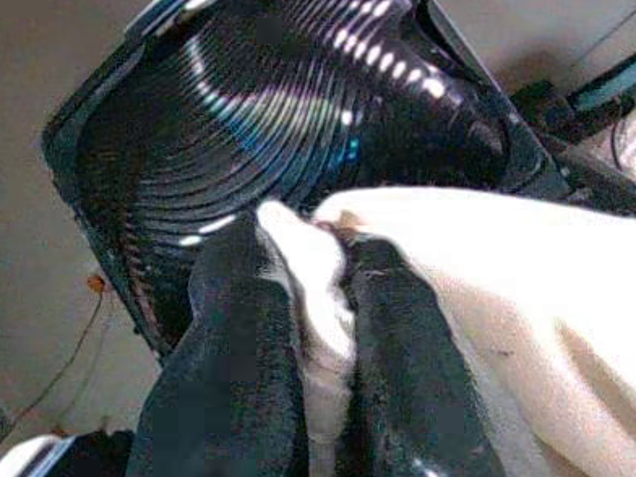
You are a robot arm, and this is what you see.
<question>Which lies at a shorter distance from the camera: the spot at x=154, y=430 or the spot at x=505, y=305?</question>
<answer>spot at x=154, y=430</answer>
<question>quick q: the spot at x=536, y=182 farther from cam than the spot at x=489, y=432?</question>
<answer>Yep.</answer>
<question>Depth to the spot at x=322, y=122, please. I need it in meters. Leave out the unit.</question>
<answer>0.645</answer>
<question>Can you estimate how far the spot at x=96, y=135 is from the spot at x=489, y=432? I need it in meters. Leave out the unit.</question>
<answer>0.728</answer>
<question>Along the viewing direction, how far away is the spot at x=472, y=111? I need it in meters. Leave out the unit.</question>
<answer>0.635</answer>
